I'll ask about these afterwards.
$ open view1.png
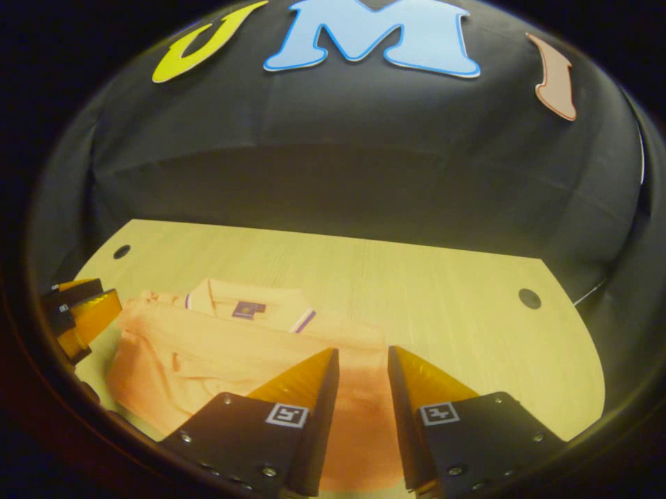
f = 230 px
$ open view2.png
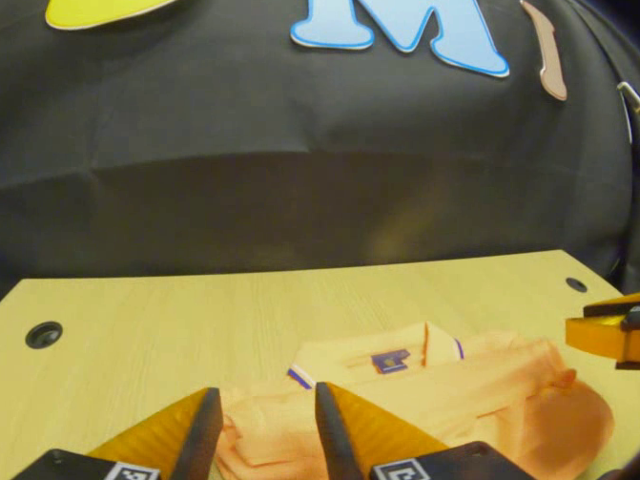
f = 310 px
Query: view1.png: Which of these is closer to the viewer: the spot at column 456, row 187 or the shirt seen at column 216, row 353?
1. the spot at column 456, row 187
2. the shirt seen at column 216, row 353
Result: 2.
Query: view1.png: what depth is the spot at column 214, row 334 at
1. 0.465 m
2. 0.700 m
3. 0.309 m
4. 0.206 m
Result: 4.
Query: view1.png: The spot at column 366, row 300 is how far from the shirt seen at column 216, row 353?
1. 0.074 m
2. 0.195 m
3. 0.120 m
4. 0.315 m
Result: 2.
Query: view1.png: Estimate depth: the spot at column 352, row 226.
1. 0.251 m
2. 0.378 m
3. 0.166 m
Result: 2.
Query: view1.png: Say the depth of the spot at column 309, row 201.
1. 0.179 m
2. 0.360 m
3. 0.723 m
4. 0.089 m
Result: 2.
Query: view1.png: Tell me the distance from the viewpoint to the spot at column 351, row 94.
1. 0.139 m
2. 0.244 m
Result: 2.
